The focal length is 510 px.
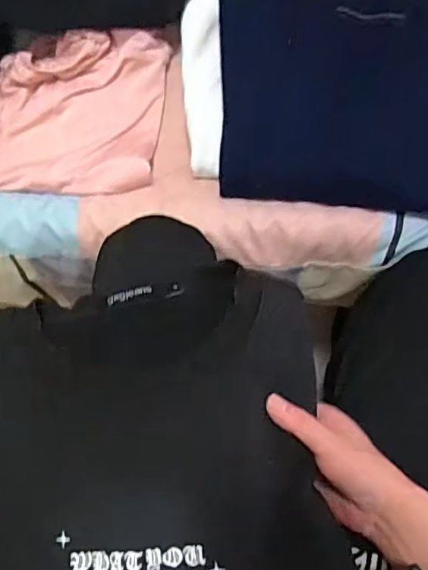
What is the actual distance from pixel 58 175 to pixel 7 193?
0.192ft

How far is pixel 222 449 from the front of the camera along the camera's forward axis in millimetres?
360

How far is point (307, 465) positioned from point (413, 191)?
0.301 m

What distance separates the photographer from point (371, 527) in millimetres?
369

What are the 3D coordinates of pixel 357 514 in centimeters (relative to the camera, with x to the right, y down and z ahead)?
(10.7, 17.2, 37.4)

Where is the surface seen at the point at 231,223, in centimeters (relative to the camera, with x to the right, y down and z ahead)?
(1.6, -5.8, 54.6)

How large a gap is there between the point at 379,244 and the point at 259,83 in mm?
196

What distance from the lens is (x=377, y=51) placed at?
0.538 meters

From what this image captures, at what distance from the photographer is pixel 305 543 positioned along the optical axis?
34.5 centimetres

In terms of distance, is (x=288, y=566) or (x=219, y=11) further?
(x=219, y=11)

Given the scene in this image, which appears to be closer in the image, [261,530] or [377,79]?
[261,530]

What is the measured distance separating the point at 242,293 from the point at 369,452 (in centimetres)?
15.0

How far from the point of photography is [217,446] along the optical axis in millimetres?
361

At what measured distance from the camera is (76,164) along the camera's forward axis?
572mm

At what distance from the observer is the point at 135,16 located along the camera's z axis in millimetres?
595

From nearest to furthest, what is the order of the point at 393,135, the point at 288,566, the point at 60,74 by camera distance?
the point at 288,566, the point at 393,135, the point at 60,74

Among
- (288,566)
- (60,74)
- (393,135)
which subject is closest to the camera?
(288,566)

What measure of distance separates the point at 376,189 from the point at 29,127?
1.199 ft

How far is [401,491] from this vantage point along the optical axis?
366mm

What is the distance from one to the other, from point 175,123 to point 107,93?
0.260 ft

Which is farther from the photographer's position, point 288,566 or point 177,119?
point 177,119

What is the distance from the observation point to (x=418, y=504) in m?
0.360

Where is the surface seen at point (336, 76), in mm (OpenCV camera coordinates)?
(111, -189, 540)
